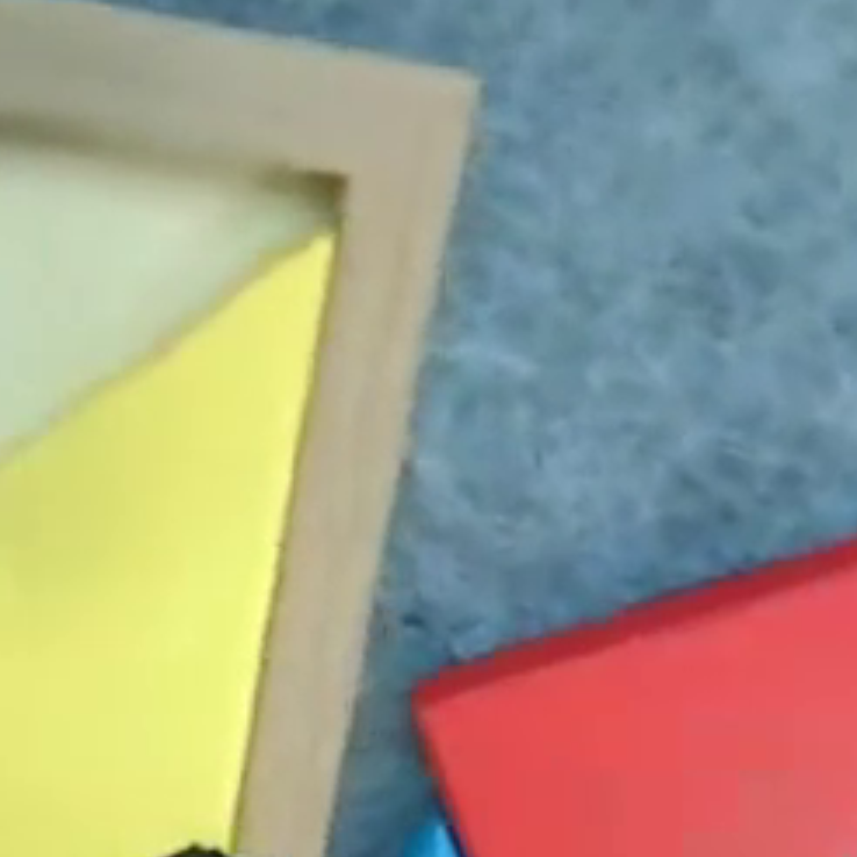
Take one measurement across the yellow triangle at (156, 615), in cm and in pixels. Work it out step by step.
Actual size: about 3.7 cm
Endpoints: (30, 439), (245, 740)
Size in the image = sqrt((245 - 30)^2 + (740 - 439)^2) = 370 px
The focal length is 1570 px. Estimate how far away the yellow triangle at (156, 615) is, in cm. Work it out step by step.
Distance from the camera = focal length * actual size / size in the image = 1570 * 3.7 / 370 = 15.7 cm
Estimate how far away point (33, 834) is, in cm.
16.1
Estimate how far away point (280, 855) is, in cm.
16.2
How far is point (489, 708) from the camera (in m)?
0.16
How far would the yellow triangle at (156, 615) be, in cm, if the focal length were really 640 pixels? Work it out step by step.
Distance from the camera = focal length * actual size / size in the image = 640 * 3.7 / 370 = 6.4 cm
